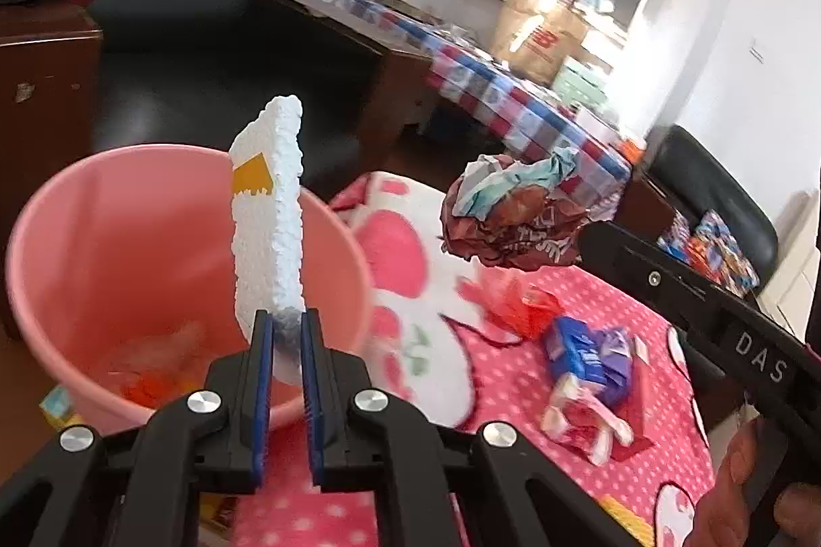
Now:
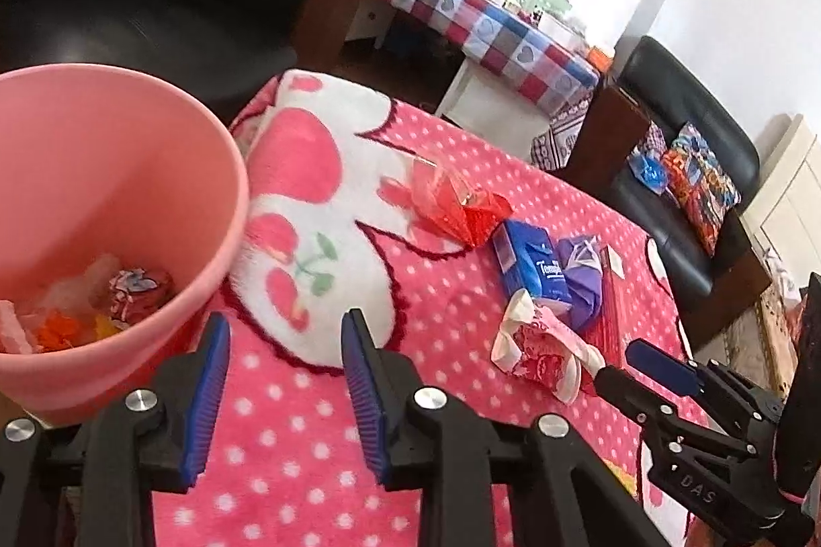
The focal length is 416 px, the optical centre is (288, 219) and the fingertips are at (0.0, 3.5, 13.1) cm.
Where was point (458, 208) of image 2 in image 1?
[522, 306]
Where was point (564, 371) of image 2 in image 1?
[598, 440]
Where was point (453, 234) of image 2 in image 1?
[514, 327]
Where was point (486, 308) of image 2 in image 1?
[538, 389]
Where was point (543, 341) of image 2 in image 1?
[584, 414]
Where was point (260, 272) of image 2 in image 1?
[376, 354]
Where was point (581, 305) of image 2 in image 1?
[613, 386]
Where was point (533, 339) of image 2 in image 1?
[575, 413]
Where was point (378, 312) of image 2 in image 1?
[460, 390]
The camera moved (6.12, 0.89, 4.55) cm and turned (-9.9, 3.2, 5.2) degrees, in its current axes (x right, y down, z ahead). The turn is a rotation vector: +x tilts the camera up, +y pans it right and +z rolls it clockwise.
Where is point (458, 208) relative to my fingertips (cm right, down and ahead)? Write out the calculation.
Match in image 1: (522, 306)
Lens distortion: too large to triangulate
Estimated depth ≈ 26.9 cm
Right of the camera ≈ 11.7 cm
Down from the camera ≈ -0.8 cm
From the fingertips = (right, down, depth) − fingertips = (11.7, -0.8, 26.9) − (0.0, 3.5, 13.1) = (11.7, -4.3, 13.8) cm
Is that point where the fingertips would close? no
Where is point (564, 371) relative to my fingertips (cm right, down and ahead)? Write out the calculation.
Match in image 1: (598, 440)
Lens distortion: too large to triangulate
Estimated depth ≈ 21.2 cm
Right of the camera ≈ 17.9 cm
Down from the camera ≈ 9.9 cm
From the fingertips = (right, down, depth) − fingertips = (17.9, 9.9, 21.2) − (0.0, 3.5, 13.1) = (17.9, 6.4, 8.1) cm
Is that point where the fingertips would close? no
